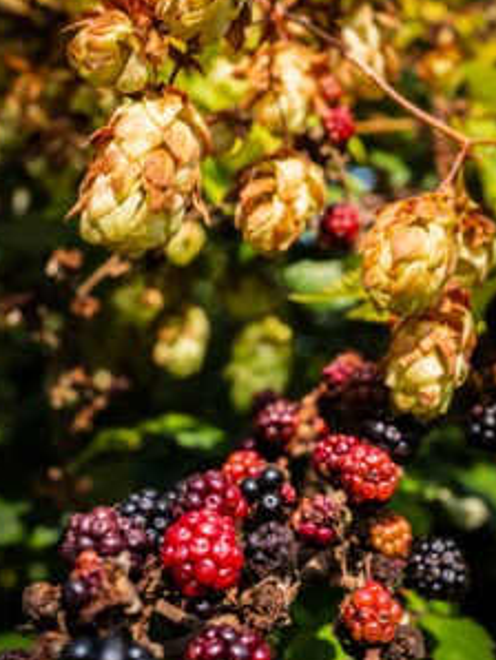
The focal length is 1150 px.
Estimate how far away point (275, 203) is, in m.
0.255
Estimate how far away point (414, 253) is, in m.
0.229
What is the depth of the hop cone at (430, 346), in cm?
24.2
